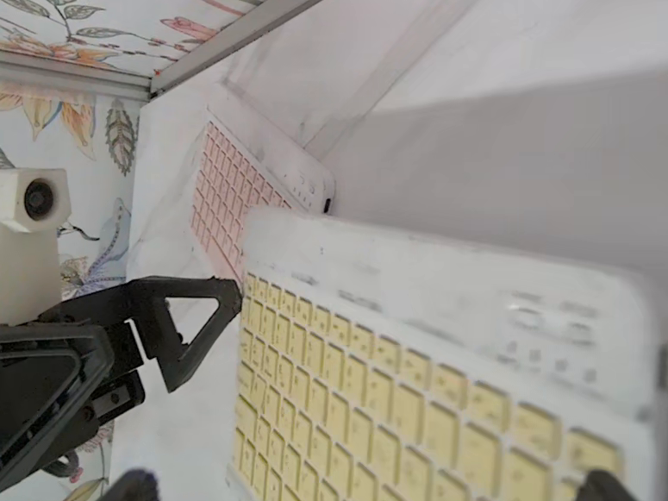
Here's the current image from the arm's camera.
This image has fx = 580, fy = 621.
Please tell me the depth of pixel x=304, y=270 as seen from the camera. Report lengths in centimetres. Digits only.
26.4
Say which is more distant from the camera: pixel x=149, y=285 or pixel x=395, y=318.
pixel x=149, y=285
Guess how far pixel x=277, y=77 is from the lens. Report lengths in centimetres. Digits only.
41.7
Seen from the camera, which is farther off, pixel x=383, y=86 or pixel x=532, y=6?
pixel x=383, y=86
Looking at this photo, what's the depth of pixel x=508, y=341? Report lengths in centimetres. Digits only.
15.4
Please estimate how far pixel x=383, y=86 lies from pixel x=277, y=77. Report lengths in centimetres. Digits only.
13.8
